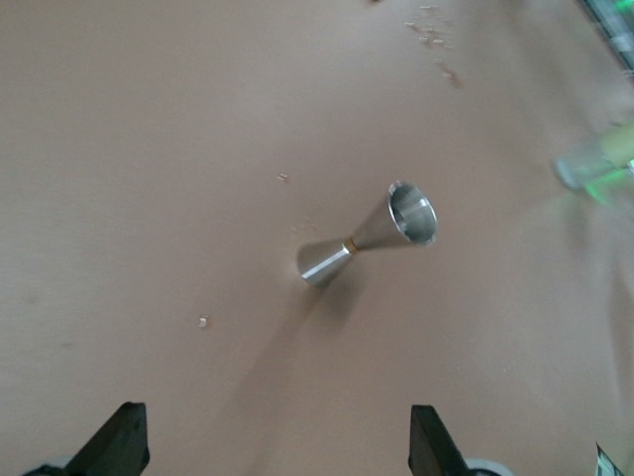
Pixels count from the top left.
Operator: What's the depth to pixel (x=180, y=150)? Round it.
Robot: ~35 centimeters
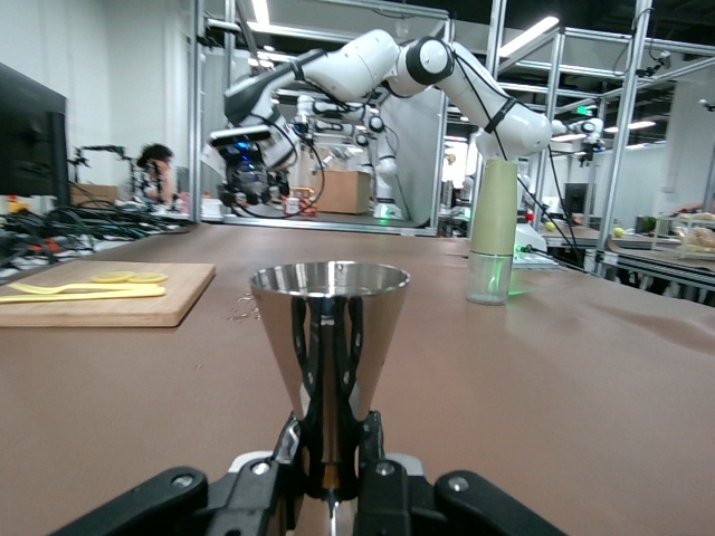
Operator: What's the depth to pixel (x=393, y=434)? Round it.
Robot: ~30 centimeters
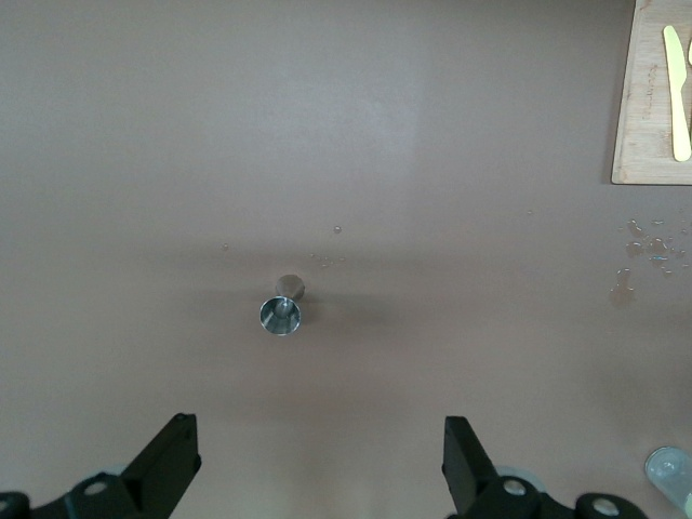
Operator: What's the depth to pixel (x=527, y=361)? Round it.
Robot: ~64 centimeters
